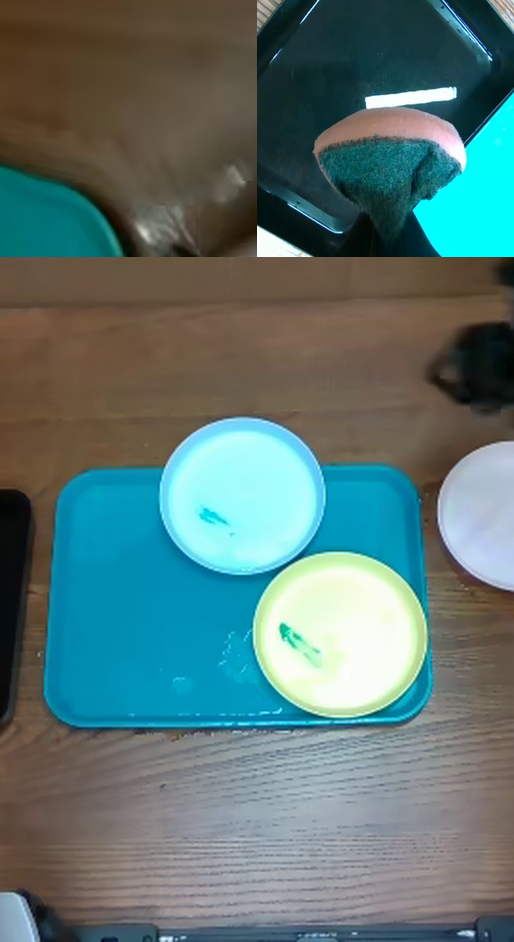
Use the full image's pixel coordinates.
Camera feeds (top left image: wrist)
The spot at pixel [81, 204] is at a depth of 27.2 cm.
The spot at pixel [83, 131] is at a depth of 28.5 cm.
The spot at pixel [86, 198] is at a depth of 27.8 cm.
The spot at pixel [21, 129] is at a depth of 29.3 cm.
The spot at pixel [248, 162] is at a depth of 26.5 cm.
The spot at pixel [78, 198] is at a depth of 27.2 cm.
